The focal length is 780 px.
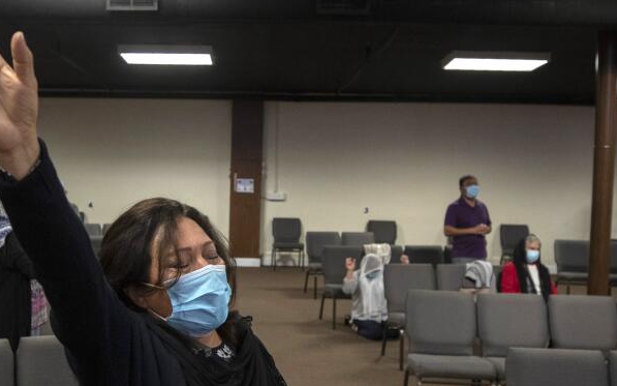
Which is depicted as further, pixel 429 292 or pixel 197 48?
pixel 197 48

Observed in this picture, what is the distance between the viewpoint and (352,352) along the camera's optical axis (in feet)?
24.7

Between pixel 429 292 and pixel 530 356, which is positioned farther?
pixel 429 292

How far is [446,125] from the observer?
15.5 meters

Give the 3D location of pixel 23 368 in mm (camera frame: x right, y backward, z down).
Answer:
(-1331, -3790, 830)

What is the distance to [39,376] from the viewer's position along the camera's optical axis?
379cm

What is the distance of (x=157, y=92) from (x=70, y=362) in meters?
14.8

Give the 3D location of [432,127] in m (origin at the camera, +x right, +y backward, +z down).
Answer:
(2.49, -15.57, -1.30)

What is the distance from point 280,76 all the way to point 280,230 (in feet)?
10.3

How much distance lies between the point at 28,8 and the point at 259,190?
845 centimetres

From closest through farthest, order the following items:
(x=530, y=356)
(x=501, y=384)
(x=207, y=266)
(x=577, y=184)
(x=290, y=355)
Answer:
(x=207, y=266), (x=530, y=356), (x=501, y=384), (x=290, y=355), (x=577, y=184)

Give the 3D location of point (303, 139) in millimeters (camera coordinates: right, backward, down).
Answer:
(-81, -15776, -1062)

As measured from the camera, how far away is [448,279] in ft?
24.2

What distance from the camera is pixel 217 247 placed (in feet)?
4.92

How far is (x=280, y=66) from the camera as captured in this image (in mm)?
12577

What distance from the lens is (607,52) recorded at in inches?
295

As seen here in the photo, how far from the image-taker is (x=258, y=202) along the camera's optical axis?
15.6m

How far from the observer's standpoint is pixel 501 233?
14845 mm

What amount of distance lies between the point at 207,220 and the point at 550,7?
6.25 m

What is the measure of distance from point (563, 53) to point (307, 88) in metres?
5.73

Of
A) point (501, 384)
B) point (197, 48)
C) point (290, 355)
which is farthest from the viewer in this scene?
point (197, 48)

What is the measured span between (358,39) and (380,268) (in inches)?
134

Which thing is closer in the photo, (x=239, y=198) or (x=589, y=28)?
(x=589, y=28)
